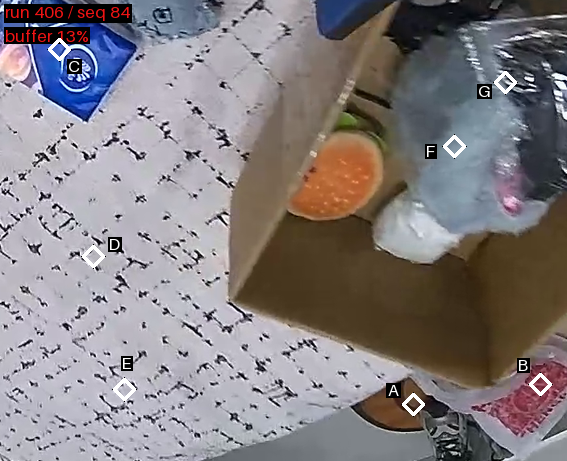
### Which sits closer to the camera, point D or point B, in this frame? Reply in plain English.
Point D is closer to the camera.

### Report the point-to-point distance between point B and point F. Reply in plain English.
Looks like 0.945 metres.

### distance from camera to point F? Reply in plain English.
Close to 0.236 metres.

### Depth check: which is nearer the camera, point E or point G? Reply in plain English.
That's point G.

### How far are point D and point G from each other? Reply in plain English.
Approximately 0.265 metres.

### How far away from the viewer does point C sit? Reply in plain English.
Close to 0.256 metres.

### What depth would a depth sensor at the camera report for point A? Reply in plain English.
Looks like 1.235 metres.

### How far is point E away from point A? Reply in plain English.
About 0.905 metres, straight-line.

